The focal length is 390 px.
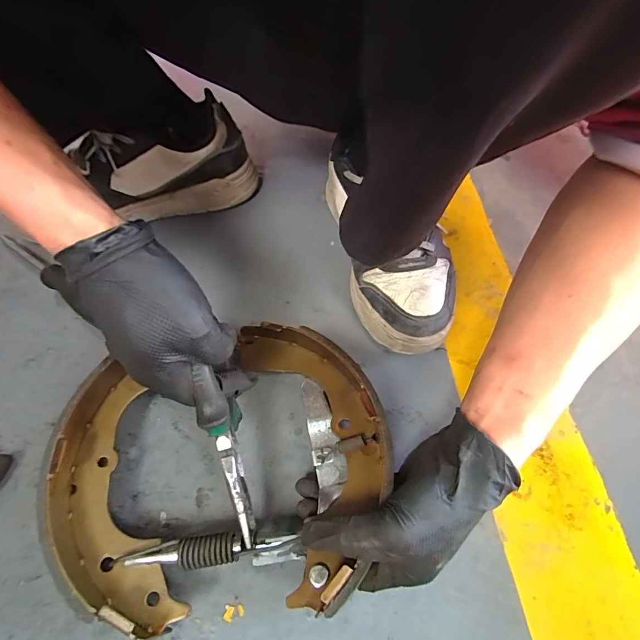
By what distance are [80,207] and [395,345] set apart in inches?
10.62

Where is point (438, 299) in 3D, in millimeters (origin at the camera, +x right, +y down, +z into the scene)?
(115, -18, 376)

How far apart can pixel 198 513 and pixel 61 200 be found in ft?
0.799

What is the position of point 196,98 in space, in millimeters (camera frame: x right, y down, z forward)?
(-137, -245, 484)

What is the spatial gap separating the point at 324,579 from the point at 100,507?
17.8 cm

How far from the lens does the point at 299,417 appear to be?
14.09 inches

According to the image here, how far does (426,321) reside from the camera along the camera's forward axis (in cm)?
36.5

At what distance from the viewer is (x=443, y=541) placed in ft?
0.743

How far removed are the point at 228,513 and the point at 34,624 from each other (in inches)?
6.02

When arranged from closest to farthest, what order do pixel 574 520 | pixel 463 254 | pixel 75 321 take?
pixel 574 520 → pixel 75 321 → pixel 463 254

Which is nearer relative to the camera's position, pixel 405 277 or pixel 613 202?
pixel 613 202

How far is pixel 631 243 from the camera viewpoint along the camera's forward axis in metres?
0.245

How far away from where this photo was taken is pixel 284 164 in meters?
0.561

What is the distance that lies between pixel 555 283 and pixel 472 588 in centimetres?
23.7

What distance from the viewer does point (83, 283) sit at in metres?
0.229

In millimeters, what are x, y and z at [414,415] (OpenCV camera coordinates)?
(91, 92, 362)

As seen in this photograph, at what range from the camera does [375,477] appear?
286 millimetres

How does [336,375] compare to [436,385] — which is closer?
[336,375]

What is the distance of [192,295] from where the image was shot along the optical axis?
23.0cm

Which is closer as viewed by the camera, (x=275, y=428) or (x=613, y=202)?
(x=613, y=202)

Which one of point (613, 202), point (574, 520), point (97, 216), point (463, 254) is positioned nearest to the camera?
point (97, 216)

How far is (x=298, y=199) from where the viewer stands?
529 millimetres

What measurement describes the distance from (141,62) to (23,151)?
244 mm
